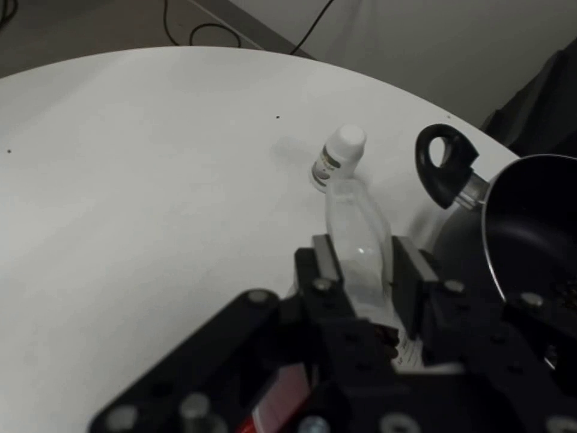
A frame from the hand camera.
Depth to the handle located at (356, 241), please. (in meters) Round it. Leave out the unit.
0.19
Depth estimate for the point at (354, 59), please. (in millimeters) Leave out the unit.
1480
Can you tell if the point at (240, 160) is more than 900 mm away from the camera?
no
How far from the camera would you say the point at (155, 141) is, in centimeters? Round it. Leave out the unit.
43
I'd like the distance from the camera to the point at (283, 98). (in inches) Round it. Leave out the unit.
20
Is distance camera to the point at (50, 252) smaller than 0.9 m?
yes
